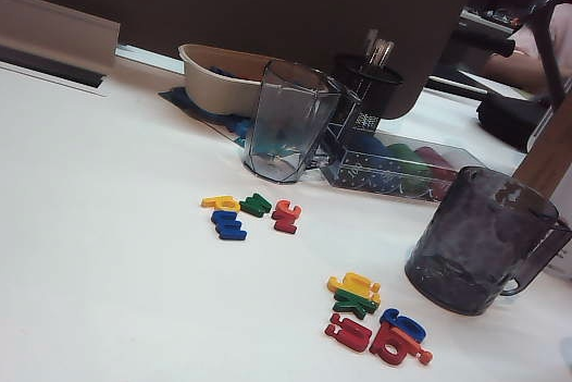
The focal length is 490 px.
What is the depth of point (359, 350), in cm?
32.9
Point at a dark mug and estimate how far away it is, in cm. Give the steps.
Location: (493, 233)
Edges: (452, 310), (526, 186)
Size in the image = √((526 − 452)² + (310 − 186)²) = 144 px
Physical size ≈ 11.7 cm
Distance = focal length × physical size / size in the image = 490 × 11.7 / 144 = 39.8 cm
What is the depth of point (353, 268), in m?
0.413
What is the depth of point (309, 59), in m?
0.663
